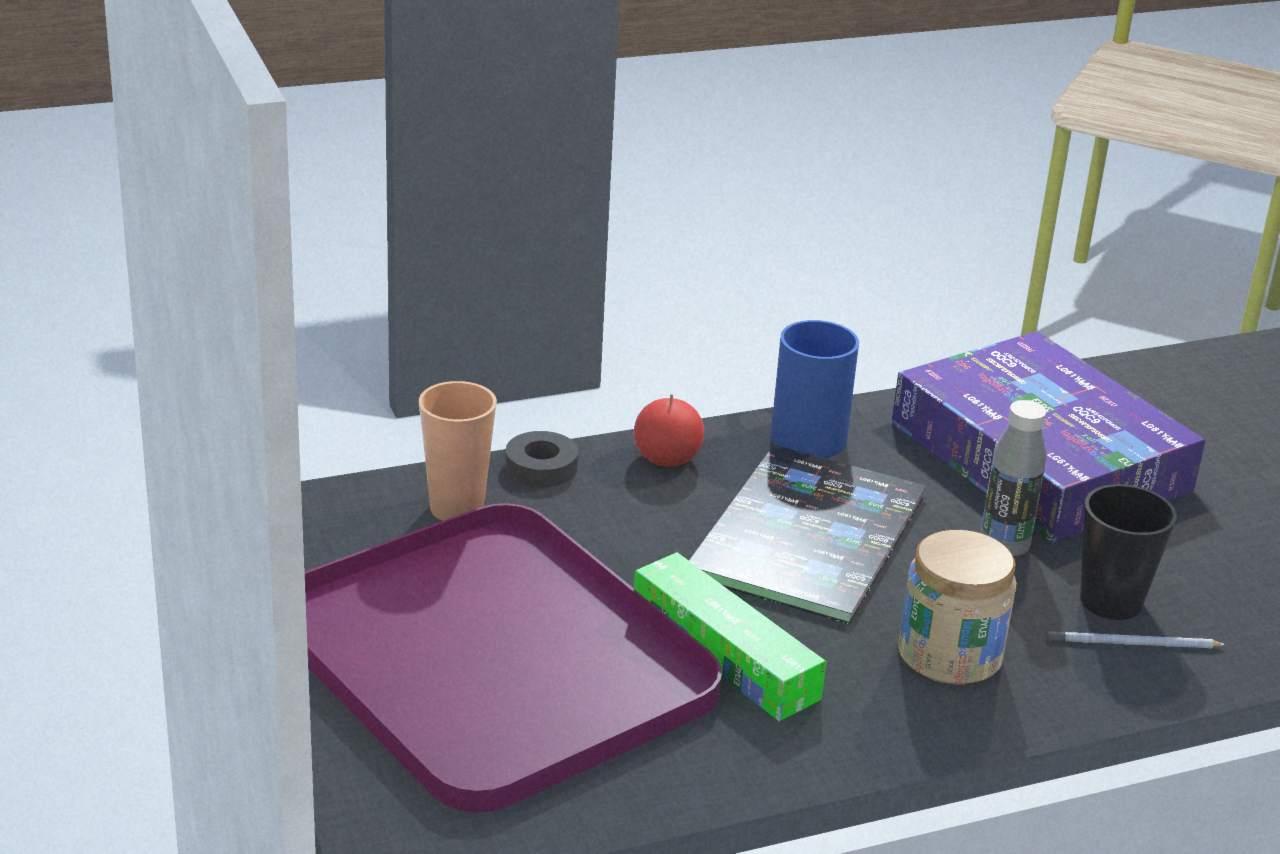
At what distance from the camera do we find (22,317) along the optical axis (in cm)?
372.1

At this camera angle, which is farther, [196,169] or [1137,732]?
[1137,732]

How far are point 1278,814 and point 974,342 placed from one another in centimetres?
241.3

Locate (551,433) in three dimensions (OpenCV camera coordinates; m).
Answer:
(-0.082, 0.006, 1.918)

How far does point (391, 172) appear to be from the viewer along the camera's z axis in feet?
10.718

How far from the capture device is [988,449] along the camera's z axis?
188.6 centimetres

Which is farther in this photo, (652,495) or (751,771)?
(652,495)

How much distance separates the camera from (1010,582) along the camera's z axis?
1632 millimetres

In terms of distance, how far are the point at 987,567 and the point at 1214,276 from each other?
2655 millimetres

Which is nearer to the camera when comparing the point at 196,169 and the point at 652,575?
the point at 196,169

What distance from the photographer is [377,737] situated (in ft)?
5.150

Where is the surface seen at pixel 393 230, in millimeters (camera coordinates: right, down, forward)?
(-392, -313, 3311)

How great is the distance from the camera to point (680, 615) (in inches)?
65.94

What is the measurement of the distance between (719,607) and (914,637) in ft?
0.515

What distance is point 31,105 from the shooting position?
14.730ft

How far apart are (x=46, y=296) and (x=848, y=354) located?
2.292 meters

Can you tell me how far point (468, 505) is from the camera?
5.944 feet
